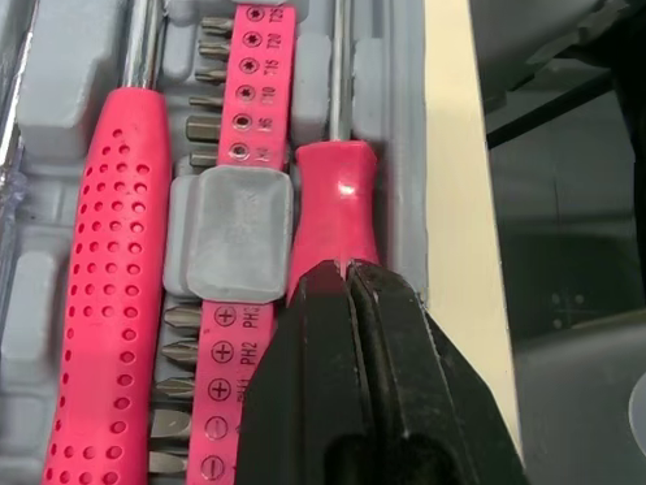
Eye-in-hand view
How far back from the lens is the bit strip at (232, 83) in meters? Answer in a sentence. The depth is 0.122 m.
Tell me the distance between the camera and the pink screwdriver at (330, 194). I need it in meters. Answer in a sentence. That's 0.114 m.
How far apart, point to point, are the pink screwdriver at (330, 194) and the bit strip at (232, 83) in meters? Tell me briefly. roughly 0.037 m
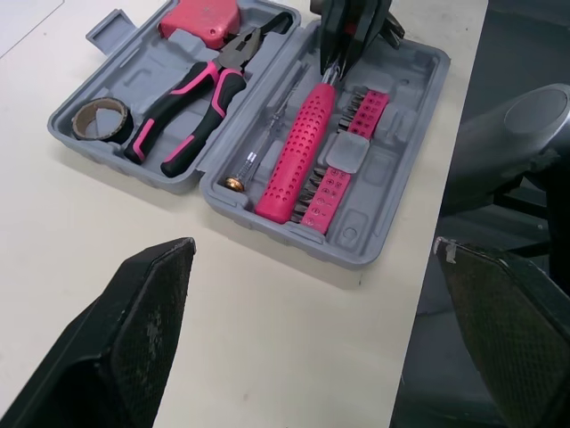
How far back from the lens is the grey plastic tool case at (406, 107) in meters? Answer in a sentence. The depth is 0.260 m.
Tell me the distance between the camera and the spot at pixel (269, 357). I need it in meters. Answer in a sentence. That's 0.191 m.
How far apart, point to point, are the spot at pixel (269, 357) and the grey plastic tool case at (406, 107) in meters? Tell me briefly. roughly 0.198 m
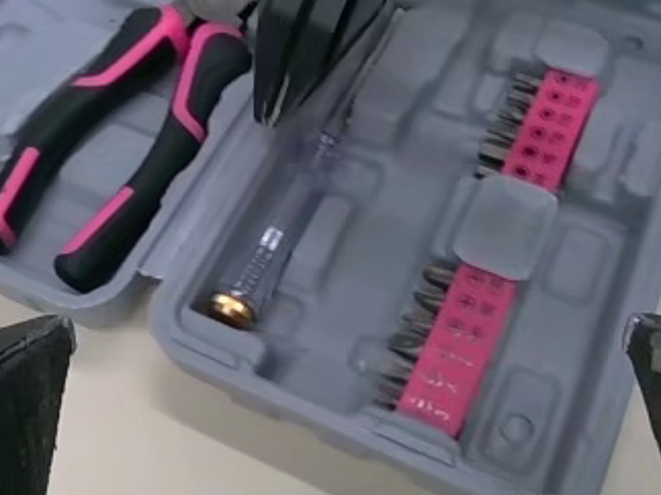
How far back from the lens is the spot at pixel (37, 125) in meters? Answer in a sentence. The depth is 0.241 m.
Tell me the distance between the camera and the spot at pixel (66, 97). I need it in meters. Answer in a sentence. That's 0.247 m.
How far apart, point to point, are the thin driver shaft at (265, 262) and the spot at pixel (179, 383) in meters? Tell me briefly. roughly 0.040 m
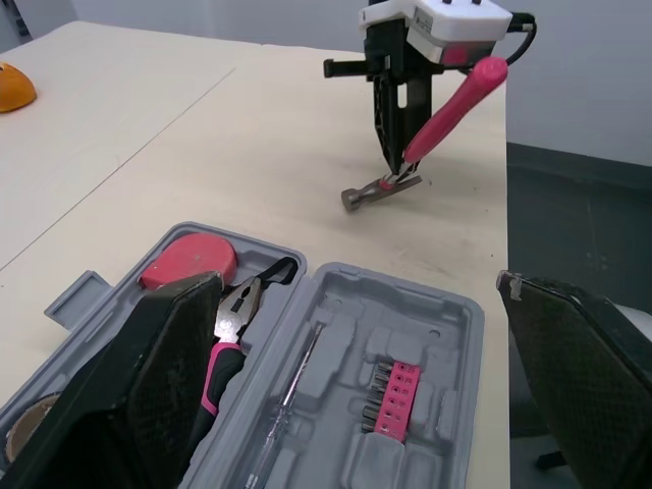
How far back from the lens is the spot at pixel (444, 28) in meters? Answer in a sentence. The depth is 0.204 m.
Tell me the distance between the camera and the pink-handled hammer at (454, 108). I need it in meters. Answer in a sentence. That's 0.225 m.
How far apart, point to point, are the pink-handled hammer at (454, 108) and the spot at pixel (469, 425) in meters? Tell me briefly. roughly 0.175 m
